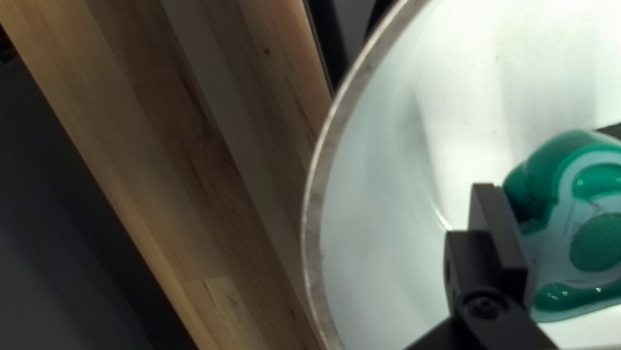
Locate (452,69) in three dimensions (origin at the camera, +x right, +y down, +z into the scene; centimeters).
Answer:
(4.5, -3.3, 18.7)

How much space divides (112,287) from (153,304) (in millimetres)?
47

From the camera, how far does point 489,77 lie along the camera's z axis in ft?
0.612

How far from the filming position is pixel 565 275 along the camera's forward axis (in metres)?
0.134

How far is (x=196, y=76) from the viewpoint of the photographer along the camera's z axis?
12.00 inches

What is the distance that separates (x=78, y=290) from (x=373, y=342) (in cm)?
31.4

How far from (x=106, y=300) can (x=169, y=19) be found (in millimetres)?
237

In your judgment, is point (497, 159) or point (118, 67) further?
point (118, 67)

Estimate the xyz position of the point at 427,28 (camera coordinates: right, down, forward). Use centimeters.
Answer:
(3.6, -4.4, 18.2)

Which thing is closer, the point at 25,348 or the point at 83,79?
the point at 83,79

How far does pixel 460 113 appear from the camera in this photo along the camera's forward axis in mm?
194

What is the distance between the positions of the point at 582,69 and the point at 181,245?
254 millimetres

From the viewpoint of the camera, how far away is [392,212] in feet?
0.624

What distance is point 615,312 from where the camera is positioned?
209mm

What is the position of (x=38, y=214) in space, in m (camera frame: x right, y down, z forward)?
(-0.174, 0.027, 0.404)

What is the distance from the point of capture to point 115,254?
46.2cm

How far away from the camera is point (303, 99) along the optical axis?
299mm

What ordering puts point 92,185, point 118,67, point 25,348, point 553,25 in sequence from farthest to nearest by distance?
point 92,185 > point 25,348 > point 118,67 > point 553,25

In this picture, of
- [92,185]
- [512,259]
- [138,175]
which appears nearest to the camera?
[512,259]

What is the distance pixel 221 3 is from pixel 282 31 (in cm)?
2.9

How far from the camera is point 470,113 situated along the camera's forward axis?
193 mm

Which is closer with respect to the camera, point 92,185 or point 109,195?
point 109,195
